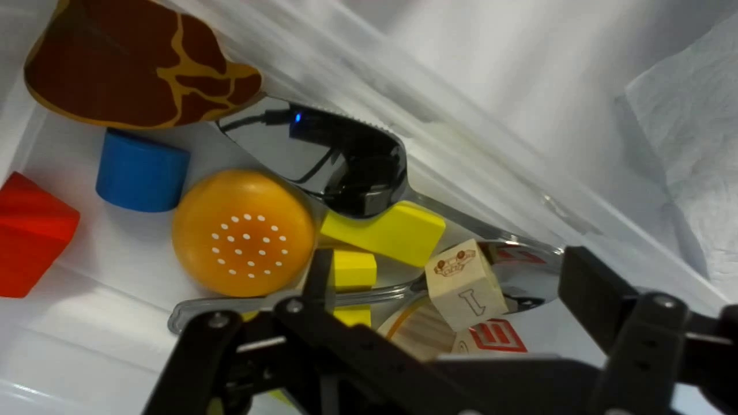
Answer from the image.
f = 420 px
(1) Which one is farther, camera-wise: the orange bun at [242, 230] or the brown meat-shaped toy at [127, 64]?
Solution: The orange bun
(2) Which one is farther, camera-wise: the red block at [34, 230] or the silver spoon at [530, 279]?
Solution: The silver spoon
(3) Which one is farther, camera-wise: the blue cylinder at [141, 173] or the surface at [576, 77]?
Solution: The surface at [576, 77]
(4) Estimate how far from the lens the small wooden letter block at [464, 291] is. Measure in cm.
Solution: 21.6 centimeters
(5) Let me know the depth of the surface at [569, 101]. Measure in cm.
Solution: 22.7 centimeters
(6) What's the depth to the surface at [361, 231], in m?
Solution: 0.220 meters
